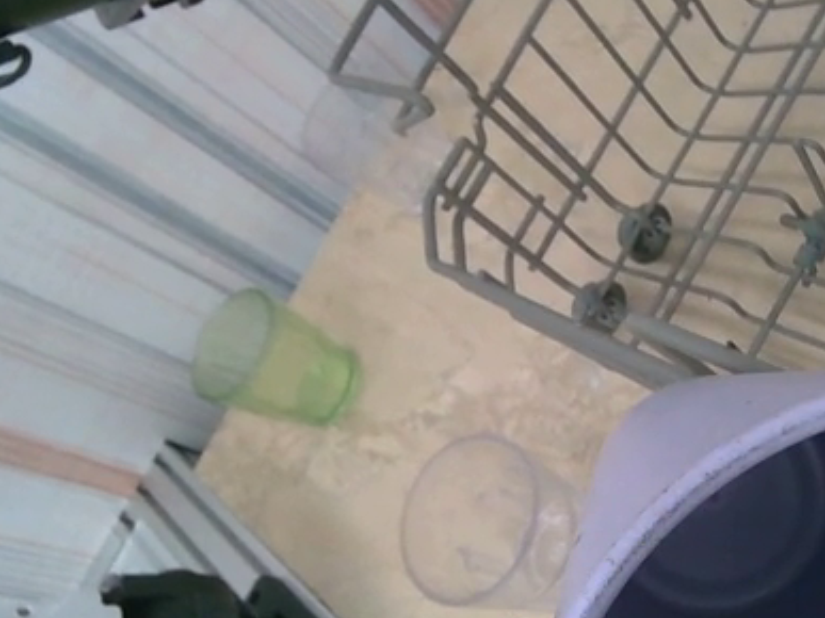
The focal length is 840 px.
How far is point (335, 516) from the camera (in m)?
0.590
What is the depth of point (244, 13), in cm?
67.4
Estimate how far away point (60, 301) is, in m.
0.658
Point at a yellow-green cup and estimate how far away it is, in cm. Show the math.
Pixel: (267, 361)
Opposite edges: (200, 336), (357, 378)
Span in pixels = √((357 − 200)² + (378 − 336)²) = 163 px
True span ≈ 11.4 cm
Depth = focal length × true span ÷ span in pixels = 840 × 11.4 ÷ 163 = 58.7 cm
